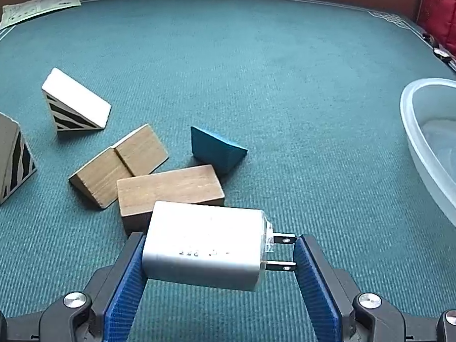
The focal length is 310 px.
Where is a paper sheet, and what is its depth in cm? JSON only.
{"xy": [38, 7], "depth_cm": 41.9}
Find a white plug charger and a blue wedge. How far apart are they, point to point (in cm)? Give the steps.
White plug charger: at (205, 253), depth ≈ 10.4 cm
Blue wedge: at (218, 155), depth ≈ 19.7 cm
Gap in the image plane ≈ 3.5 cm
Depth gap = 19.7 - 10.4 = 9.3 cm
Straight-line distance = sqrt(gap in the image plane^2 + depth gap^2) = sqrt(3.5^2 + 9.3^2) = 9.9 cm
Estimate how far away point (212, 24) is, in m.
0.376
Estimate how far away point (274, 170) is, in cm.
20.8
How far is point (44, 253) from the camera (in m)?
0.152
